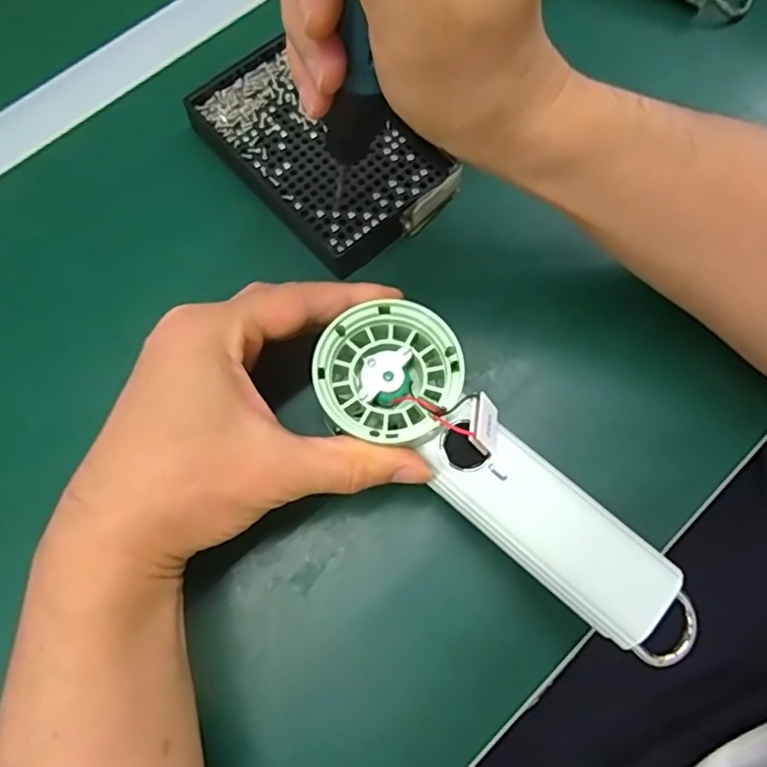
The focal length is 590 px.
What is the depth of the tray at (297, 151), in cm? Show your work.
Opposite edges: (244, 58), (415, 234)
True size ≈ 13.9 cm
Size in pixels = sqrt((415 - 244)^2 + (234 - 58)^2) = 245 px
Distance from the camera = focal length * true size / size in pixels = 590 * 13.9 / 245 = 33.5 cm
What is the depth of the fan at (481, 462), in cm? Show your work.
Opposite edges: (333, 320), (677, 663)
True size ≈ 19.9 cm
Size in pixels = sqrt((677 - 333)^2 + (663 - 320)^2) = 486 px
Distance from the camera = focal length * true size / size in pixels = 590 * 19.9 / 486 = 24.2 cm
